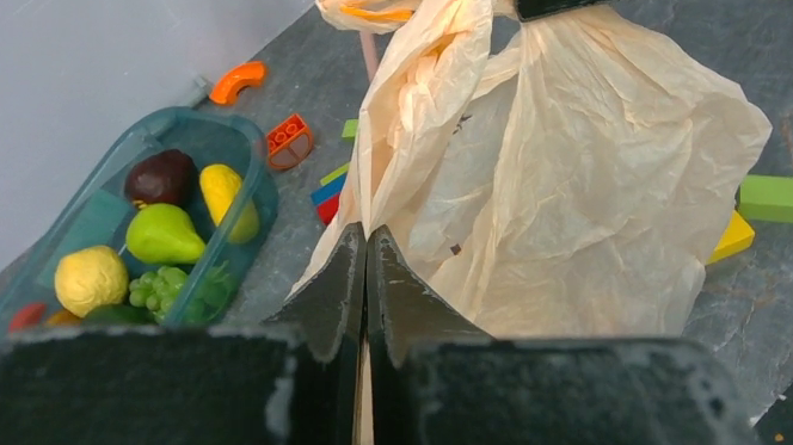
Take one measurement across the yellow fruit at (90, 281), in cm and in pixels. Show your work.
Real span: about 6.5 cm
Opposite edges: (79, 250), (100, 305)
Span in pixels = sqrt((100 - 79)^2 + (305 - 250)^2) = 59 px
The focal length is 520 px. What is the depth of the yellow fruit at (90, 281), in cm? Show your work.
Distance from the camera = focal length * real span / span in pixels = 520 * 6.5 / 59 = 57.3 cm
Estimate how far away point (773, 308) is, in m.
0.360
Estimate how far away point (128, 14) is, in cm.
64.7
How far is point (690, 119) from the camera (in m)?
0.238
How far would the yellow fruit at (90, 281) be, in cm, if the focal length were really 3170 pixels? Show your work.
Distance from the camera = focal length * real span / span in pixels = 3170 * 6.5 / 59 = 349.2 cm
